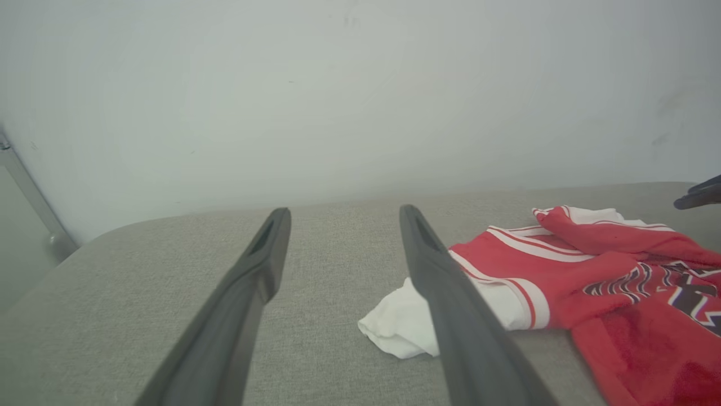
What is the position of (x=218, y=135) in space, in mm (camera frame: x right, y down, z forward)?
(-265, -113, 514)

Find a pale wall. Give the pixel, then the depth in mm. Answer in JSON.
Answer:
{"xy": [338, 84], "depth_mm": 495}

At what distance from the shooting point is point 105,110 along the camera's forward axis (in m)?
0.471

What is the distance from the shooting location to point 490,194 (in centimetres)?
44.1

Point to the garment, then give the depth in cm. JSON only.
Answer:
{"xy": [591, 271], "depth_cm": 23.1}

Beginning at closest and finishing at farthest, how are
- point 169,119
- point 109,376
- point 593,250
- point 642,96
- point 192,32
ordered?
point 109,376
point 593,250
point 192,32
point 169,119
point 642,96

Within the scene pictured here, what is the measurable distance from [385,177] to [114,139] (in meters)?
0.524

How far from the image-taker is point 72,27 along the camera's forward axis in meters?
0.406

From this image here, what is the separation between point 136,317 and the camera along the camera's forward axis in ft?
0.807

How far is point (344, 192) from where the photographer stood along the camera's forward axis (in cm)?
59.8

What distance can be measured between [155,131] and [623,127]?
0.981m

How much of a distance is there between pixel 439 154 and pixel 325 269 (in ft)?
1.286

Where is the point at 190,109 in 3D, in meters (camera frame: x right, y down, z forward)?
(-0.302, -0.154, 0.487)

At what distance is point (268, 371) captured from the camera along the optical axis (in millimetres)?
200

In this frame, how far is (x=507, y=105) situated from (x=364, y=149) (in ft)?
0.981

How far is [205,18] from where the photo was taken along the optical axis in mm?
425

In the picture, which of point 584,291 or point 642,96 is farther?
point 642,96

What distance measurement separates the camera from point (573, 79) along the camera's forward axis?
1.760 feet

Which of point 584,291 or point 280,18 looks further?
point 280,18
